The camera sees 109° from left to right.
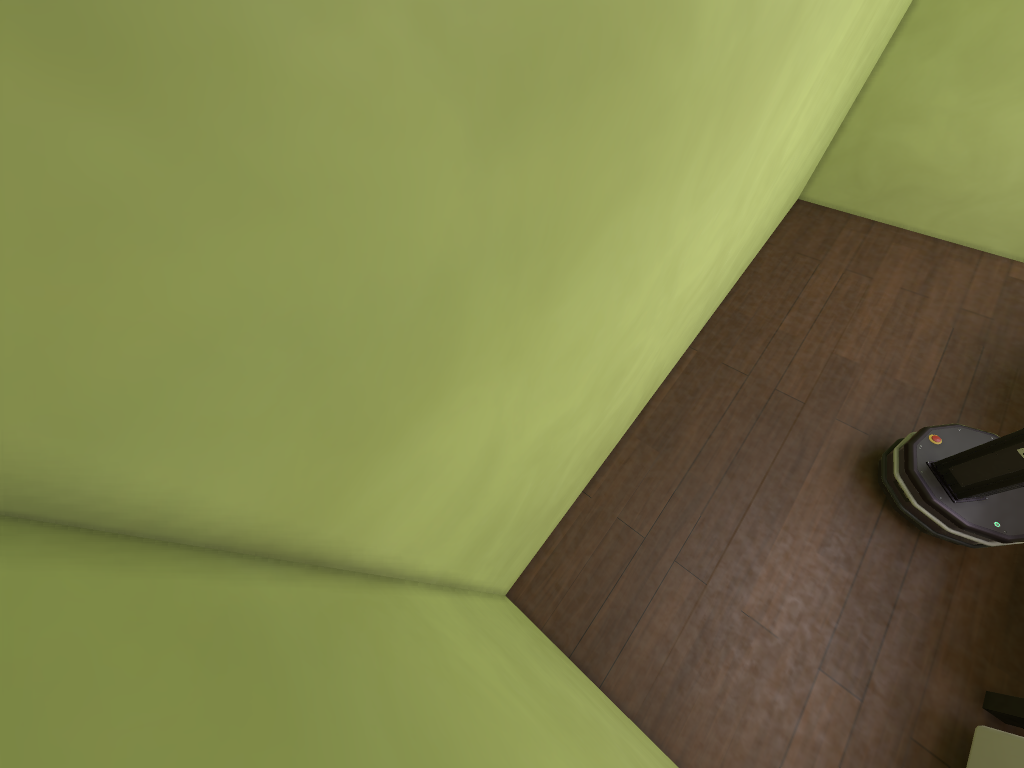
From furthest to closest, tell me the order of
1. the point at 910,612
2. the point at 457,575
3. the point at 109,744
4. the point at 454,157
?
the point at 910,612
the point at 457,575
the point at 454,157
the point at 109,744

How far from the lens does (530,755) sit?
444mm

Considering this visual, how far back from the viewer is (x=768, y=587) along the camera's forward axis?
1.701m

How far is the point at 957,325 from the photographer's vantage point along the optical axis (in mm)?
2262

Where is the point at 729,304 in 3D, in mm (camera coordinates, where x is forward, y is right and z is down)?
(2546, 1500, -548)

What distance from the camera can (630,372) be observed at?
51.35 inches

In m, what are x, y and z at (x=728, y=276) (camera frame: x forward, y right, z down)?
(2.086, 1.224, -0.608)

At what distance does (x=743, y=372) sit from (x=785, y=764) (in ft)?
5.878

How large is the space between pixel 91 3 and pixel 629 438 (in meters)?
2.222

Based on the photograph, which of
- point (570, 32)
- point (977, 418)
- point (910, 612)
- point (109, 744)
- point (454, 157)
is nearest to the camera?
point (109, 744)

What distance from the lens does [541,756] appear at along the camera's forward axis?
1.536 feet

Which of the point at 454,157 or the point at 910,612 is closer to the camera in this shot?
the point at 454,157

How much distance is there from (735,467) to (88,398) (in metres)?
2.337

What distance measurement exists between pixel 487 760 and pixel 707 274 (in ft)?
5.279

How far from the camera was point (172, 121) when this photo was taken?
16.2 centimetres

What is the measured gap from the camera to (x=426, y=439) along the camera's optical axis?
0.468 m

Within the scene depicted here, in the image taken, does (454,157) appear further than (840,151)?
No

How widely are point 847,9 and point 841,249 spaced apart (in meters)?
2.243

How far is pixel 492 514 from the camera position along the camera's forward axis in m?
0.883

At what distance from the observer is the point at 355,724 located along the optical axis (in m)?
0.258

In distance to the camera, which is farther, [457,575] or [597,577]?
[597,577]

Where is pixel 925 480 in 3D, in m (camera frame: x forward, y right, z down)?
(1.615, 1.810, 0.422)

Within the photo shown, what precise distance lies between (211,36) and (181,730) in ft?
1.008
